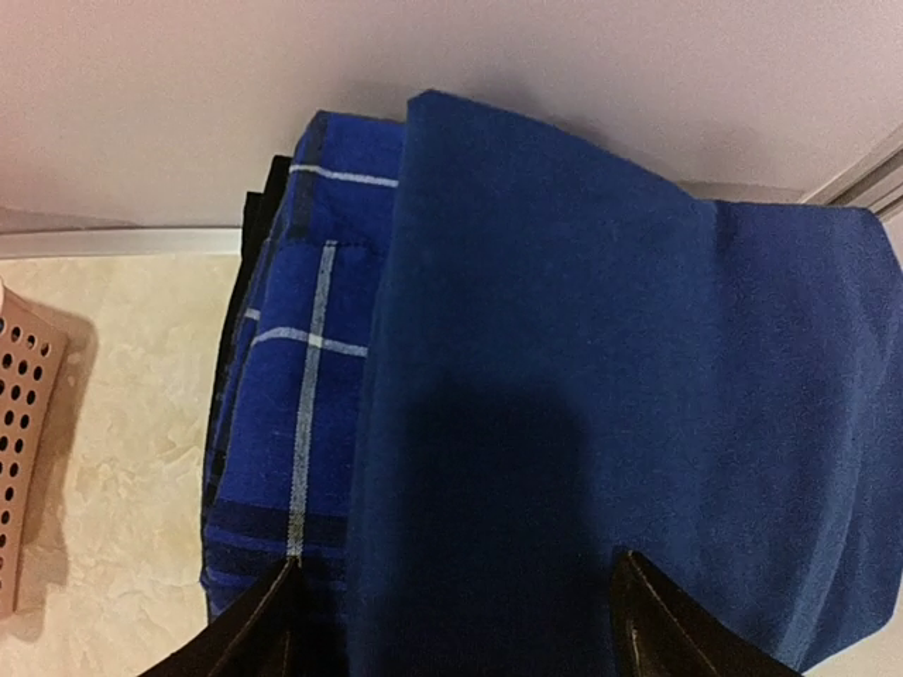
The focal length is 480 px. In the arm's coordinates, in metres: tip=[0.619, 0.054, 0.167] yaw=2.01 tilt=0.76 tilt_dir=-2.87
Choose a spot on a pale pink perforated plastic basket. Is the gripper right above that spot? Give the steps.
Pale pink perforated plastic basket: pixel (33, 346)
Going straight down, the gripper lands at: (459, 584)
Error right in the picture: about -0.220 m
Error up in the picture: about 0.081 m
Picture right, in the arm's axes = (cos(yaw), sin(yaw)) = (cos(2.01), sin(2.01)) = (-0.425, 0.905)
Picture up, in the arm's axes = (-sin(yaw), cos(yaw)) = (-0.905, -0.425)
Move = error right * picture right + error up * picture up = -0.220 * (-0.425, 0.905) + 0.081 * (-0.905, -0.425) = (0.020, -0.234) m
New position = tip + move = (0.619, 0.054) + (0.020, -0.234) = (0.639, -0.180) m
Distance to move = sqrt(0.020^2 + (-0.234)^2) = 0.235 m
Lined up (within 0.02 m)? 0.235 >= 0.02, so no
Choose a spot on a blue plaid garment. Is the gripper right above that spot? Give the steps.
Blue plaid garment: pixel (280, 447)
Going straight down, the gripper lands at: (459, 584)
Error right in the picture: about -0.043 m
Error up in the picture: about 0.031 m
Picture right, in the arm's axes = (cos(yaw), sin(yaw)) = (cos(2.01), sin(2.01)) = (-0.425, 0.905)
Picture up, in the arm's axes = (-sin(yaw), cos(yaw)) = (-0.905, -0.425)
Move = error right * picture right + error up * picture up = -0.043 * (-0.425, 0.905) + 0.031 * (-0.905, -0.425) = (-0.010, -0.052) m
New position = tip + move = (0.619, 0.054) + (-0.010, -0.052) = (0.609, 0.002) m
Distance to move = sqrt((-0.010)^2 + (-0.052)^2) = 0.053 m
Lined up (within 0.02 m)? 0.053 >= 0.02, so no
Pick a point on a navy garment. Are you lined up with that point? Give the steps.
Navy garment: pixel (615, 363)
Going straight down, the gripper lands at: (459, 584)
Error right in the picture: about 0.040 m
Error up in the picture: about 0.050 m
Picture right, in the arm's axes = (cos(yaw), sin(yaw)) = (cos(2.01), sin(2.01)) = (-0.425, 0.905)
Picture up, in the arm's axes = (-sin(yaw), cos(yaw)) = (-0.905, -0.425)
Move = error right * picture right + error up * picture up = 0.040 * (-0.425, 0.905) + 0.050 * (-0.905, -0.425) = (-0.062, 0.015) m
New position = tip + move = (0.619, 0.054) + (-0.062, 0.015) = (0.557, 0.069) m
Distance to move = sqrt((-0.062)^2 + 0.015^2) = 0.064 m
Lined up (within 0.02 m)? 0.064 >= 0.02, so no
